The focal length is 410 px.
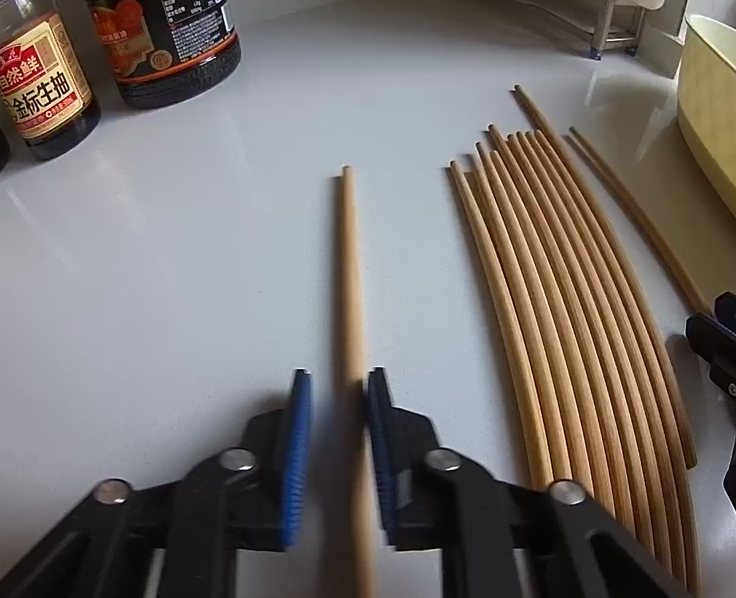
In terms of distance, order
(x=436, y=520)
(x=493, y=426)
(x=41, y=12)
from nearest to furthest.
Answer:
(x=436, y=520) → (x=493, y=426) → (x=41, y=12)

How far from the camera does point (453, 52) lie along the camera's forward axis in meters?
0.268

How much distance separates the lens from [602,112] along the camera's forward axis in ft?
0.743

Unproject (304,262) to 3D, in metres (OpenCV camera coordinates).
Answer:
(-0.025, -0.014, 0.163)

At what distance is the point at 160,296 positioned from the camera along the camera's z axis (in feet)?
0.510

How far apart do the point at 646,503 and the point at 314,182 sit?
0.635ft

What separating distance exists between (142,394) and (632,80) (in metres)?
0.402

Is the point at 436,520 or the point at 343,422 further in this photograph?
the point at 343,422

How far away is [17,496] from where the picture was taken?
0.342ft

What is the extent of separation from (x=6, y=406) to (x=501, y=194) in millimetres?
246

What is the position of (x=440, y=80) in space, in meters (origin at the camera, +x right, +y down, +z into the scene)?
(0.051, -0.144, 0.242)

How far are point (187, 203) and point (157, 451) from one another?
0.120 metres

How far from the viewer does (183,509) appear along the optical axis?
2.45 inches

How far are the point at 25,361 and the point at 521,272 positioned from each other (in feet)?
0.719

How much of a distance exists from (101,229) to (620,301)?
24.6 centimetres

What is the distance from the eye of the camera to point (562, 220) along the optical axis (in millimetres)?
168

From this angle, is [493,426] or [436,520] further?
[493,426]

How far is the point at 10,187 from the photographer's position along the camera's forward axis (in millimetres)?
210

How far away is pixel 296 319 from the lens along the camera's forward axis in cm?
14.9

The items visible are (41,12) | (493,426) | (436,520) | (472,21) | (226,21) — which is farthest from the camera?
(472,21)

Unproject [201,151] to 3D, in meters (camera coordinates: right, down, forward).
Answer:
(-0.093, -0.083, 0.208)

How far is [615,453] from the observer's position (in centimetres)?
11.3

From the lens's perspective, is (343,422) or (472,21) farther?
(472,21)
